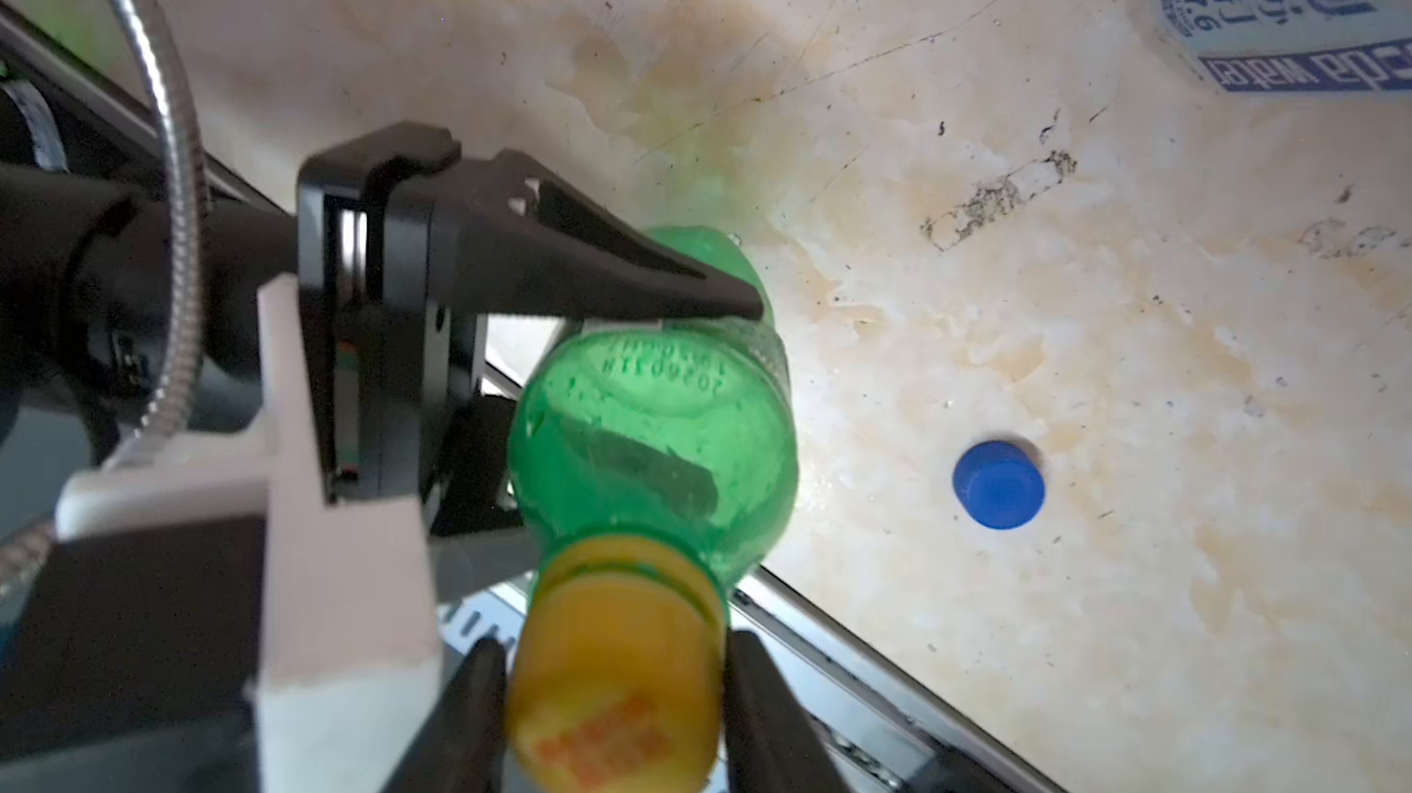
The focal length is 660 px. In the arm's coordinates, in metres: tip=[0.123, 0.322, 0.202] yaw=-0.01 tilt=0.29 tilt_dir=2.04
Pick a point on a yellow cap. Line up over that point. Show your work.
Yellow cap: at (615, 748)
Where the gripper would land: (619, 682)
Error right in the image ≈ 0.002 m
Error up in the image ≈ 0.002 m
Image right, in the arm's axes = (cos(yaw), sin(yaw)) = (cos(-0.01), sin(-0.01)) = (1.000, -0.010)
Image up, in the arm's axes = (-sin(yaw), cos(yaw)) = (0.010, 1.000)
Move = error right × image right + error up × image up = 0.002 × (1.000, -0.010) + 0.002 × (0.010, 1.000) = (0.002, 0.002) m
New position = tip + move = (0.123, 0.322) + (0.002, 0.002) = (0.125, 0.324) m
Length of the move = √(0.002² + 0.002²) = 0.003 m
Lined up already (within 0.02 m)? 0.003 < 0.02, so yes
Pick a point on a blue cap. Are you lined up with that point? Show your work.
Blue cap: at (999, 483)
Where the gripper would land: (619, 682)
Error right in the image ≈ 0.132 m
Error up in the image ≈ -0.051 m (as if seen from straight overhead; perspective puts the point's pixel above the landing spot)
Image right, in the arm's axes = (cos(yaw), sin(yaw)) = (cos(-0.01), sin(-0.01)) = (1.000, -0.010)
Image up, in the arm's axes = (-sin(yaw), cos(yaw)) = (0.010, 1.000)
Move = error right × image right + error up × image up = 0.132 × (1.000, -0.010) + (-0.051) × (0.010, 1.000) = (0.131, -0.052) m
New position = tip + move = (0.123, 0.322) + (0.131, -0.052) = (0.254, 0.270) m
Length of the move = √(0.131² + (-0.052)²) = 0.141 m
Lined up (within 0.02 m)? 0.141 ≥ 0.02, so no
